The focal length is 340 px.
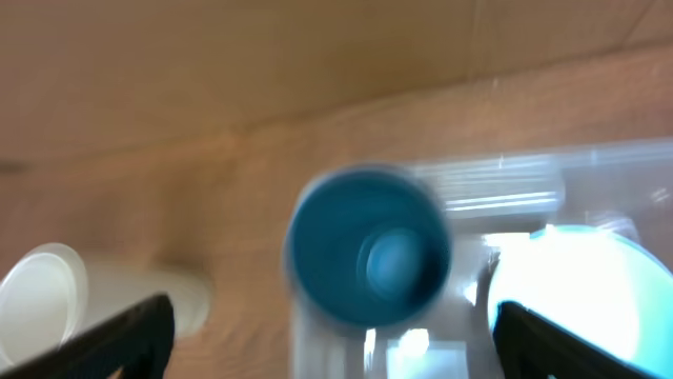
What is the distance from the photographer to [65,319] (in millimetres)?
275

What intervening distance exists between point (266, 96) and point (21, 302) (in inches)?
11.33

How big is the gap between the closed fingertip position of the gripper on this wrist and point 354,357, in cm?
27.3

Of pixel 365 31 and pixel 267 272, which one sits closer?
pixel 365 31

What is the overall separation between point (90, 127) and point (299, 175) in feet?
0.926

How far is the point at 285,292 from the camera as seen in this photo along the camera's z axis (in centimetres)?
37.5

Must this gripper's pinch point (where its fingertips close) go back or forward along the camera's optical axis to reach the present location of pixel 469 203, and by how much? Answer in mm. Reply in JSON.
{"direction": "forward", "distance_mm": 148}

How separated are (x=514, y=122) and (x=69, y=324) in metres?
0.424

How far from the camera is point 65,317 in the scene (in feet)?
0.904

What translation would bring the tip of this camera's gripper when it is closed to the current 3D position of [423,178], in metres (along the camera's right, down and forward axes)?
(0.057, -0.042, 0.131)

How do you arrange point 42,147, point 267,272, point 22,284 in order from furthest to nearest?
1. point 42,147
2. point 267,272
3. point 22,284

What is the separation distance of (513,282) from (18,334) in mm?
392

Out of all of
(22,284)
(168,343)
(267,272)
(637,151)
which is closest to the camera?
(168,343)

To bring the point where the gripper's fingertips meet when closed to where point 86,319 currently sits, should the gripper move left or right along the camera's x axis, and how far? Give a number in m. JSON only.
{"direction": "left", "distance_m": 0.183}

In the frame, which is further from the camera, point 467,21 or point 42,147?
point 42,147

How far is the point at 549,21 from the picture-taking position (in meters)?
0.295

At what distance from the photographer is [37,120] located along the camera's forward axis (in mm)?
411

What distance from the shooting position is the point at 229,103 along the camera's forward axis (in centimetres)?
39.8

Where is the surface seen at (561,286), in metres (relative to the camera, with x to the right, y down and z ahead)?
(0.168, 0.073, 0.256)

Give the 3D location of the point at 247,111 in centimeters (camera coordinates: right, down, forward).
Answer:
(-11.1, -9.7, 41.6)

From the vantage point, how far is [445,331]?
316 mm

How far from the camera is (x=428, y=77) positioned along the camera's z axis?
367mm

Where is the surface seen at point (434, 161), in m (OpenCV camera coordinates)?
(0.103, -0.031, 0.365)

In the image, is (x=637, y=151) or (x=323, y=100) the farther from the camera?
(x=323, y=100)

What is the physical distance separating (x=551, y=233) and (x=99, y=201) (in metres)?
0.568

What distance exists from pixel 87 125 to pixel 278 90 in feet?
0.857

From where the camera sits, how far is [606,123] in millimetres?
325
